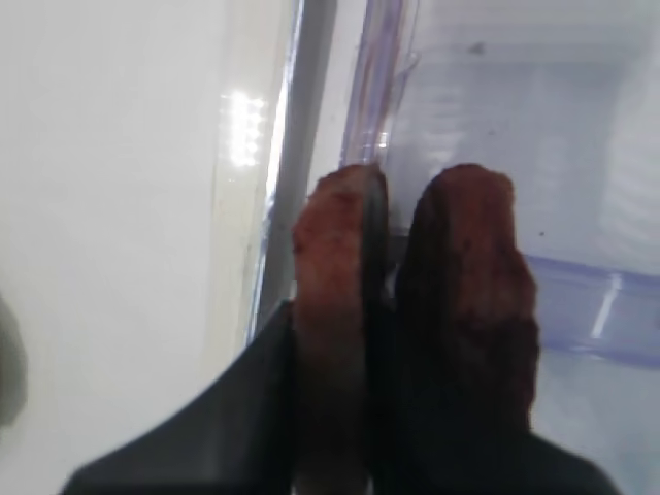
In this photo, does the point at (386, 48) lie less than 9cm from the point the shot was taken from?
No
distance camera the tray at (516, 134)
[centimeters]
Depth: 16.9cm.
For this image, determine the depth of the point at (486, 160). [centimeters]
It's 17.2cm away.
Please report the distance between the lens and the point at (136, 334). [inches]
It's 7.7in away.
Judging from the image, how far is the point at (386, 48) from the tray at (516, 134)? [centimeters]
Estimated: 5.2cm.
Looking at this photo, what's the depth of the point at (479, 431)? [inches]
It's about 2.6in away.
